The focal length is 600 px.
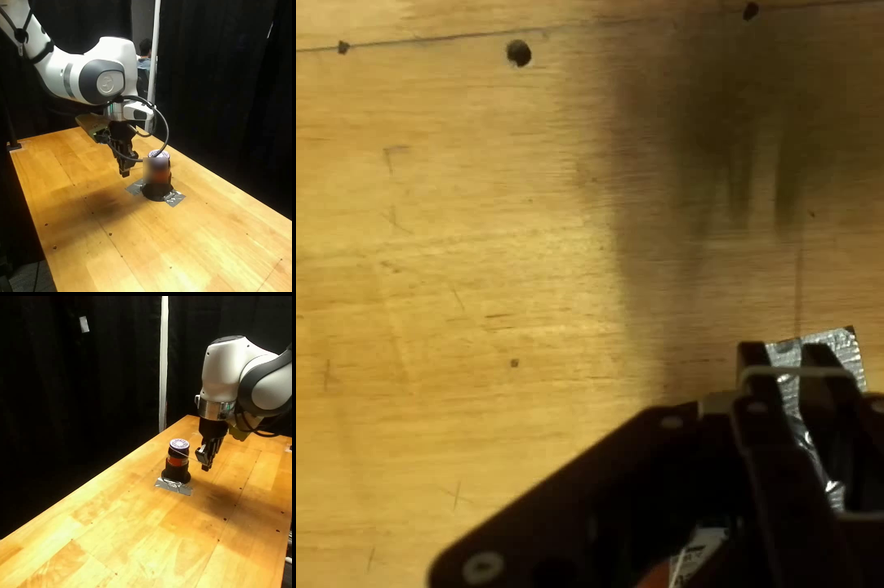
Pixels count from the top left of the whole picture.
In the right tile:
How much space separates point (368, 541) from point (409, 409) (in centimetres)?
9.4

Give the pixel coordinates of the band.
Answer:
(799, 371)

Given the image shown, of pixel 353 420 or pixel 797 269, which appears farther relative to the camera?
pixel 353 420

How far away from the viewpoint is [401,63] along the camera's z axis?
246 mm

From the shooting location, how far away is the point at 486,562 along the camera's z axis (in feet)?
0.284

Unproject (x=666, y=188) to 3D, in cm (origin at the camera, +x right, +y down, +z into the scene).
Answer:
(3.1, -4.3, 24.4)

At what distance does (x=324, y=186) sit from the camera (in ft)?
0.885

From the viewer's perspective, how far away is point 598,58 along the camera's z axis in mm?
231

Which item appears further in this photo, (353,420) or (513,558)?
(353,420)

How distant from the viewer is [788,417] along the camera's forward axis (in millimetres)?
124

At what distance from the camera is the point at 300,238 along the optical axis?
0.280m

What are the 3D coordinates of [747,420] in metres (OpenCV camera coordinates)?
(0.032, 0.026, 0.119)

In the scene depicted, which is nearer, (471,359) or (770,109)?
(770,109)

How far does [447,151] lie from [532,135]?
36 millimetres

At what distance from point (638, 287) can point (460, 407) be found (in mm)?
107

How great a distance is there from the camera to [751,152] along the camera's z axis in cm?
23.3

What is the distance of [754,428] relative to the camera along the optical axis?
0.115 meters

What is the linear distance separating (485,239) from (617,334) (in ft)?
0.231
